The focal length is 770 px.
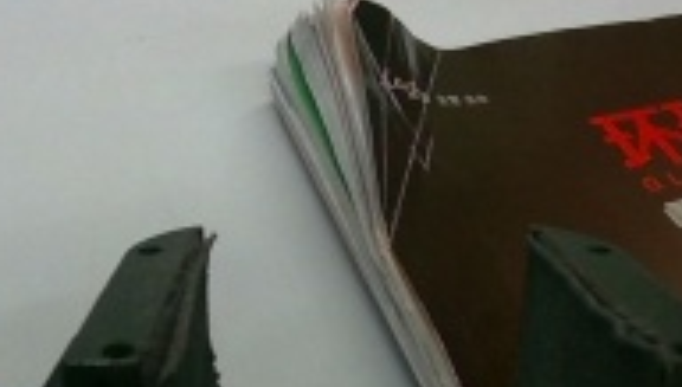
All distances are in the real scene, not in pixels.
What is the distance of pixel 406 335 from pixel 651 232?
6.1 cm

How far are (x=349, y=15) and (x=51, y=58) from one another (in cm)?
7.5

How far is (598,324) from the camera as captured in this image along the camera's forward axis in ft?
0.26

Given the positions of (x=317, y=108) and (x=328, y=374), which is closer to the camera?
(x=328, y=374)

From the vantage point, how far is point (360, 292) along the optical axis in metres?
0.14

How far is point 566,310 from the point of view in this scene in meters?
0.09

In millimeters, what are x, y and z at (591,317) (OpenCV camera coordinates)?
(26, 13, 81)

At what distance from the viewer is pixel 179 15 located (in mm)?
200

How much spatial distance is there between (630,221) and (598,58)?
5.6 centimetres

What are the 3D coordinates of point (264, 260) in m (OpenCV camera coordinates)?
(-0.015, 0.013, 0.148)

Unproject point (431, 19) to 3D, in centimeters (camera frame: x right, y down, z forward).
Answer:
(2.4, -4.7, 21.4)

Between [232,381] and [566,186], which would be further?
[566,186]

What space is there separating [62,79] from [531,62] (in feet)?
0.37

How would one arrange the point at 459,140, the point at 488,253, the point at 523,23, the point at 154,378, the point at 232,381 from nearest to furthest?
the point at 154,378
the point at 232,381
the point at 488,253
the point at 459,140
the point at 523,23

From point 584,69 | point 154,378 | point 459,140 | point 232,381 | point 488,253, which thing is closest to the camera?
point 154,378

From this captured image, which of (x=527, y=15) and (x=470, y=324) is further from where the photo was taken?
(x=527, y=15)

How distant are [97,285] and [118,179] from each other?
2.7cm

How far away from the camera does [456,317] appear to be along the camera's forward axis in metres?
0.14

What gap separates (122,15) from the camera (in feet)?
0.65

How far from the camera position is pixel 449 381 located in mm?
124

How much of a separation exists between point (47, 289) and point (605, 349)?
0.10 metres

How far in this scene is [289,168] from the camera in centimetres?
16.6

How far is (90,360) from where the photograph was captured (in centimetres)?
6.8
